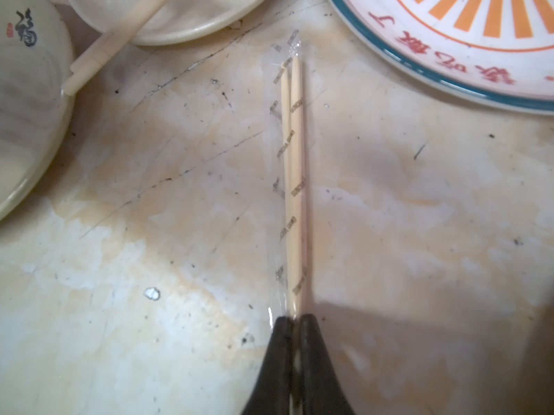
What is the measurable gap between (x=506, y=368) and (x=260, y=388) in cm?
9.7

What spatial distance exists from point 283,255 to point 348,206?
0.038 meters

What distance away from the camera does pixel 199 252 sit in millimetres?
117

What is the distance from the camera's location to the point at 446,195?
0.330 ft

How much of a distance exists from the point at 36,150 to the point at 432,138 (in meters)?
0.213

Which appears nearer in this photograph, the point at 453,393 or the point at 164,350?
the point at 453,393

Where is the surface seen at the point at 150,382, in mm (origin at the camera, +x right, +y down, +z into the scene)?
(-55, 73, 109)

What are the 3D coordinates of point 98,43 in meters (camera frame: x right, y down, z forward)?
(-0.088, -0.076, 0.121)

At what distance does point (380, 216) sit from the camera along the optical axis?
105mm

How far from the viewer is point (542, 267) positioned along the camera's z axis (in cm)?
8.8

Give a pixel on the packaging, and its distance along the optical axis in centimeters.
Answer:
[274, 172], 11.8 centimeters

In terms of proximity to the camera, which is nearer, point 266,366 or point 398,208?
point 266,366

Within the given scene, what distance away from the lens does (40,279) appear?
129 mm

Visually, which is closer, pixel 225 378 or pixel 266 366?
pixel 266 366

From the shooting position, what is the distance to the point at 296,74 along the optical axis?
12.0cm

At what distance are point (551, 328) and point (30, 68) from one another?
29.7 centimetres

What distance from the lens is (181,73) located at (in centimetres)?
13.8

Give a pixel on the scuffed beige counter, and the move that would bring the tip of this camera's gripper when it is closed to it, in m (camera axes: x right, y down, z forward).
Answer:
(445,222), offset (0.068, -0.043, 0.003)

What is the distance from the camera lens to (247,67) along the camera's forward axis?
0.429 feet
